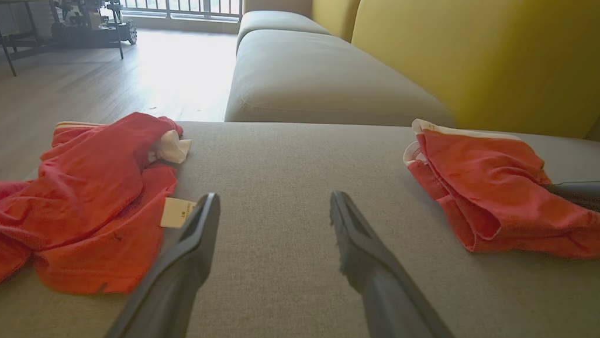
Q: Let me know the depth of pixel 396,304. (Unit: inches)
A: 2.6 inches
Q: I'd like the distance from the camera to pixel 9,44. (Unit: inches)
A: 79.0 inches
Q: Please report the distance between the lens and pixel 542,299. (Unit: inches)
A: 9.2 inches
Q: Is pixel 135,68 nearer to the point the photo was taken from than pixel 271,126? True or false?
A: false
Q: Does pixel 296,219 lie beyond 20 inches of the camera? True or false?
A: false
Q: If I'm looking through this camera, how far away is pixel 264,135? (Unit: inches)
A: 16.5 inches
